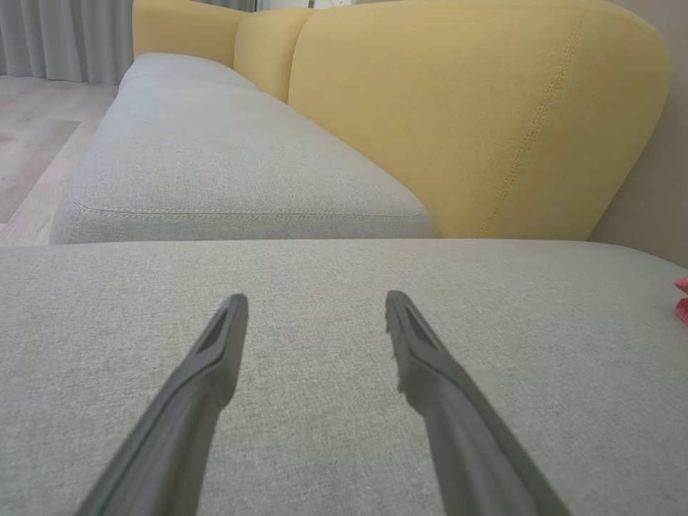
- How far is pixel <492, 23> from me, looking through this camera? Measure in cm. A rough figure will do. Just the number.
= 59
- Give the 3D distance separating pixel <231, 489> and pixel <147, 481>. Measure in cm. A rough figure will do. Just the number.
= 9
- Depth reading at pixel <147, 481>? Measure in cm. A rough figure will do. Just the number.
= 5
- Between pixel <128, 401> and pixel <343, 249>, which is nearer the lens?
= pixel <128, 401>
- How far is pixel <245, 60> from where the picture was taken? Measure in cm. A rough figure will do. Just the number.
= 201
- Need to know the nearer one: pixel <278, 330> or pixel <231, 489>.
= pixel <231, 489>
